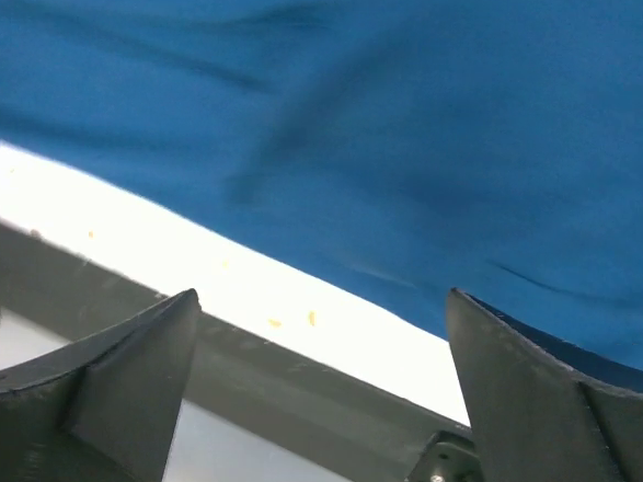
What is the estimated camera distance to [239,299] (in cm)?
30.2

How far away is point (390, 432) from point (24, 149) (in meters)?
0.323

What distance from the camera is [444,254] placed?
23.2 cm

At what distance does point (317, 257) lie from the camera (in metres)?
0.259

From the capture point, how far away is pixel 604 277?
0.211 m

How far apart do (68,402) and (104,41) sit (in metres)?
0.222

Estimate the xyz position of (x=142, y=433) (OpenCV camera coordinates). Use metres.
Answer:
(-0.043, 0.046, 0.102)

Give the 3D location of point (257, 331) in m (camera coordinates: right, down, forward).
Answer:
(-0.046, 0.065, 0.311)

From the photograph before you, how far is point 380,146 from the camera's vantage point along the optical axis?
214 mm

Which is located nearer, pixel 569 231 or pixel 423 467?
pixel 569 231

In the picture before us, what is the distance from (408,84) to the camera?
0.646ft

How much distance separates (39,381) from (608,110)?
0.213m

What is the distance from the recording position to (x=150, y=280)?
0.321 metres

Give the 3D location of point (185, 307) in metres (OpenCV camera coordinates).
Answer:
(-0.042, 0.020, 0.133)

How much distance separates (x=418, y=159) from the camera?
212 millimetres

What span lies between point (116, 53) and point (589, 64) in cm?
23.0

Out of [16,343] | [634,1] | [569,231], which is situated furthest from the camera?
[16,343]

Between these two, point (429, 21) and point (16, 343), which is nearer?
point (429, 21)

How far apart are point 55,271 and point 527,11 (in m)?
0.364

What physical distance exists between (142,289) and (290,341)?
0.396 ft

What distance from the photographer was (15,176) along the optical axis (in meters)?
0.313

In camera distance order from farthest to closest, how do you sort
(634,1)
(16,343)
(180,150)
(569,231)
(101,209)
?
(16,343), (101,209), (180,150), (569,231), (634,1)

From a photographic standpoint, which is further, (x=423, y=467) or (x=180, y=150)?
(x=423, y=467)
